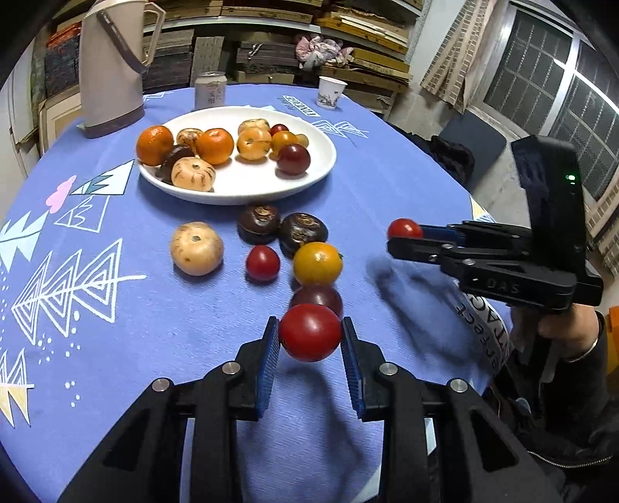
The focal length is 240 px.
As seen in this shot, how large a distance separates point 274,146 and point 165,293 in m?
0.215

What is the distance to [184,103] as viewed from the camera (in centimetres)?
40.7

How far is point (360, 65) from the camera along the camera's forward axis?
1.115m

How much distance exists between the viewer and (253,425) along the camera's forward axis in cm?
11.9

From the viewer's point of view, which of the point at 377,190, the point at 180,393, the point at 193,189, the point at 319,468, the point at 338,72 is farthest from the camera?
the point at 338,72

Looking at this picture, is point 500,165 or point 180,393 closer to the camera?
point 180,393

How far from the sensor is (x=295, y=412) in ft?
0.430

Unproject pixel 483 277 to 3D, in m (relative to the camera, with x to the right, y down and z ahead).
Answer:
(0.099, 0.008, 0.110)

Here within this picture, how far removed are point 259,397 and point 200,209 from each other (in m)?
0.206

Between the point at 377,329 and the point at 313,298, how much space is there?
0.070 metres

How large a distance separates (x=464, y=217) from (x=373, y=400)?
38.1cm

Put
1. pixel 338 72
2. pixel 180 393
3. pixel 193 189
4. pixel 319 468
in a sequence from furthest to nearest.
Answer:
pixel 338 72 → pixel 193 189 → pixel 319 468 → pixel 180 393

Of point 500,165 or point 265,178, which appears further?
point 500,165

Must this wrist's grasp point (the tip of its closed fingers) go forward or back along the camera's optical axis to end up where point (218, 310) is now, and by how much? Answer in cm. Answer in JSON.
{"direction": "forward", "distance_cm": 3.2}

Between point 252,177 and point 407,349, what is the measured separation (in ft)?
0.785

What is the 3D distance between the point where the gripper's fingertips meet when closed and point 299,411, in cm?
6.1

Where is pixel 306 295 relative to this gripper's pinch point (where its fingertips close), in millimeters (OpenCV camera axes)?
(-2, -15, 19)

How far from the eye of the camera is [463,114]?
104.0 centimetres

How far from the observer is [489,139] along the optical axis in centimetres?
97.1

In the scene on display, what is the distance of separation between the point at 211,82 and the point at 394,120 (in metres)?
1.748

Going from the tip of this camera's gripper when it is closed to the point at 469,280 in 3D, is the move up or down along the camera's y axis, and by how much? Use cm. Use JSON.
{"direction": "up", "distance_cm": 2.5}

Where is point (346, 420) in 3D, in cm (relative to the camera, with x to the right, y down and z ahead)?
(2.4, 10.4, 13.3)

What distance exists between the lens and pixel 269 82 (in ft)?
3.713

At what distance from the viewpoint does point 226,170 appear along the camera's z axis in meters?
0.257

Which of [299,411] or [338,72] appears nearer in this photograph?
[299,411]

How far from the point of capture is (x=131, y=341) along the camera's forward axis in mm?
128

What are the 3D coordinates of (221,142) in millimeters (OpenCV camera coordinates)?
(-102, -139, 234)
